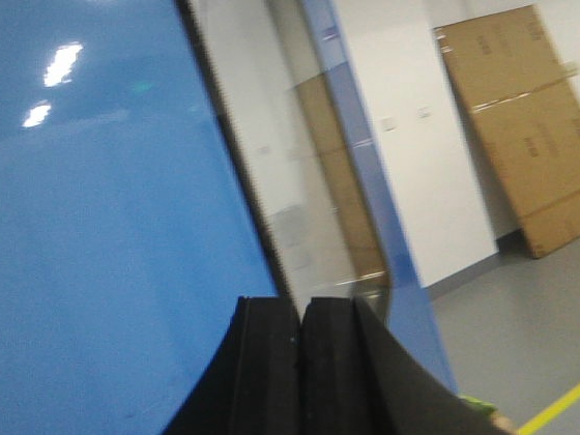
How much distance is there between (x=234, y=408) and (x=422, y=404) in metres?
0.03

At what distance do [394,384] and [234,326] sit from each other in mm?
34

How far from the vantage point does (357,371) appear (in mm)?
92

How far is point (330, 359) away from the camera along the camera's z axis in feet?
0.31

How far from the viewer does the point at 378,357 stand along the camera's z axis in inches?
3.57

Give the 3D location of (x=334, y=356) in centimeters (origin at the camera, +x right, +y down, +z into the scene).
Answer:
(0.8, 2.5, 9.4)

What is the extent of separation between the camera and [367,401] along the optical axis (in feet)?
0.28

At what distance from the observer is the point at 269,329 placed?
0.325 ft

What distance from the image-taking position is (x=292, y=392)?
85 millimetres

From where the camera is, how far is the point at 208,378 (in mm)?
91

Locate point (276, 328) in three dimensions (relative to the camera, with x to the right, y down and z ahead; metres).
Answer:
(-0.003, 0.021, 0.100)

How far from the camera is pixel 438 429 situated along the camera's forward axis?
0.07 m

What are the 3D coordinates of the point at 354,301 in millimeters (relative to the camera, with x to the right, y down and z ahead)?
(14, 18, 113)

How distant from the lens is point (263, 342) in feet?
0.31
